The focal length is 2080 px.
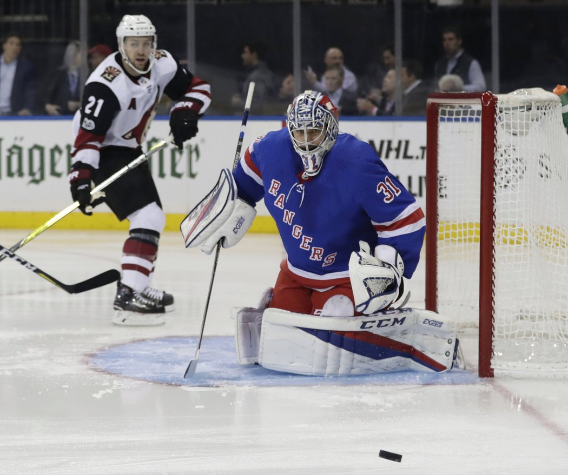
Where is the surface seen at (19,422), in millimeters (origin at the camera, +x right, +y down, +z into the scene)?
(-656, 460, 5152)

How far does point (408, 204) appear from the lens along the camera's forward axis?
5.89 meters

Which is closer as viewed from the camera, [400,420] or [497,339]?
[400,420]

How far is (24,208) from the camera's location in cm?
1424

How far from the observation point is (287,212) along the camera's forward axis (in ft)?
20.1

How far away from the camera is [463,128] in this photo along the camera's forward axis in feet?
34.9

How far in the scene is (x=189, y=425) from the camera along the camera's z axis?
5074 millimetres

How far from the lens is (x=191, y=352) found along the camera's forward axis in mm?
6824

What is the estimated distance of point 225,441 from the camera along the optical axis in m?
4.80

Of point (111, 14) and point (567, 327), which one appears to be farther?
point (111, 14)

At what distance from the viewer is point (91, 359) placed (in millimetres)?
6625

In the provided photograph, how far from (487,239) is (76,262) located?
17.8ft

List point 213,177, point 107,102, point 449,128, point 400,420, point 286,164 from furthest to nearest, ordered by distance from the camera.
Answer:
point 213,177 → point 449,128 → point 107,102 → point 286,164 → point 400,420

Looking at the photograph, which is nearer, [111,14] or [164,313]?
[164,313]

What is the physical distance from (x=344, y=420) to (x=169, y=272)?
543 cm

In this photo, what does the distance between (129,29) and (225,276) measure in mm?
2635

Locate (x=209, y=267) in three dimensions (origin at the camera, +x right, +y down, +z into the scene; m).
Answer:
(-0.39, 0.16, 10.74)

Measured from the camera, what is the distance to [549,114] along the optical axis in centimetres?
661

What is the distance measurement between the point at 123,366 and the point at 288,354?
1.96 feet

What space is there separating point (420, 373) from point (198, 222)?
923 mm

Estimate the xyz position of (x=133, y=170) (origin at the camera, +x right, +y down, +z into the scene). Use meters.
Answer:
(-0.59, -0.26, 8.12)

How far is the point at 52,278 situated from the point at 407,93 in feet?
20.5

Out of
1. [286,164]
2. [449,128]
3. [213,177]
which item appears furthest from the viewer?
[213,177]
